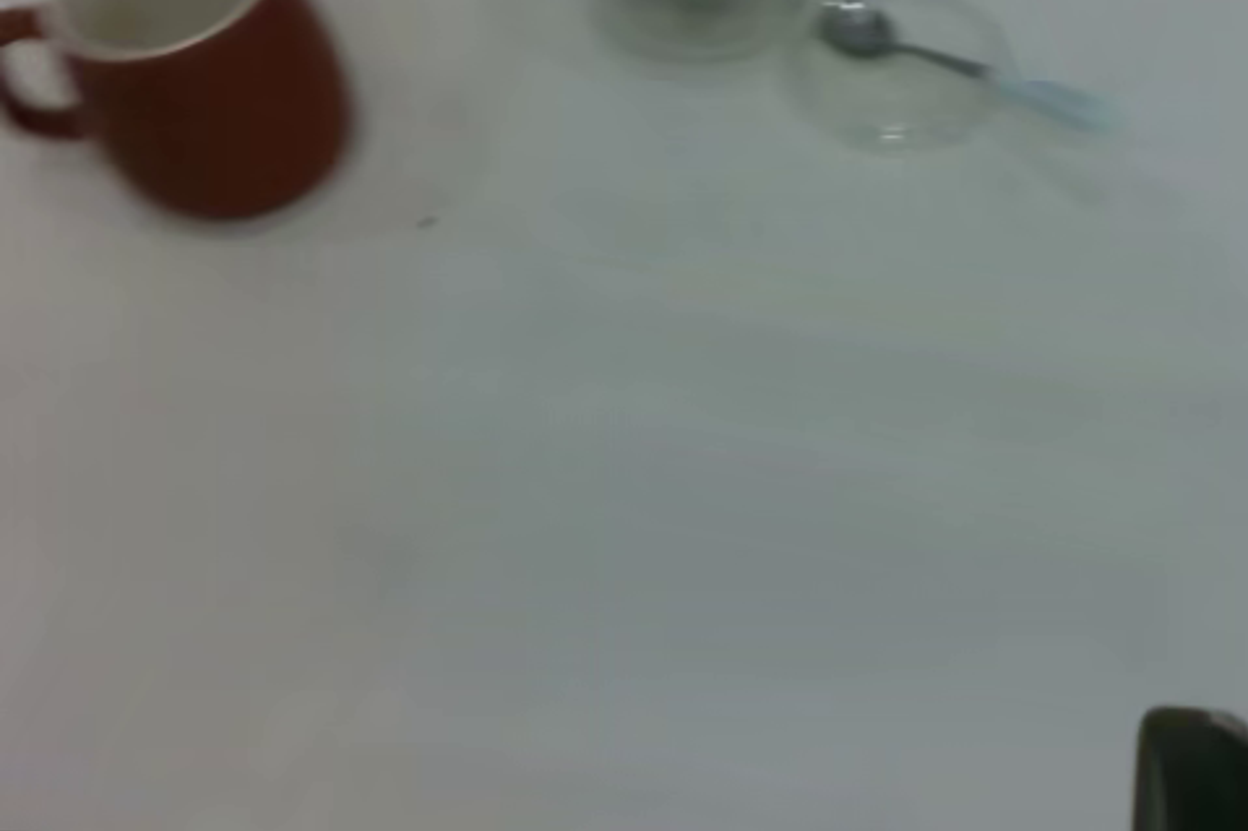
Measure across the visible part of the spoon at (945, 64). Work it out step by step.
Real span ~ 12.3 cm
Edge pixels: (818, 14), (1104, 128)
Apparent span = sqrt((1104 - 818)**2 + (128 - 14)**2) = 308 px
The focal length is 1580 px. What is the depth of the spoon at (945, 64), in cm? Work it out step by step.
Distance from the camera = focal length * real span / apparent span = 1580 * 12.3 / 308 = 63.1 cm
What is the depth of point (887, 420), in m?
0.536
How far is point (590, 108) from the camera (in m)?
0.611
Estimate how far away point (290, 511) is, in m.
0.525
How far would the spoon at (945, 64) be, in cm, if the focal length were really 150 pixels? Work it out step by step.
Distance from the camera = focal length * real span / apparent span = 150 * 12.3 / 308 = 6.0 cm
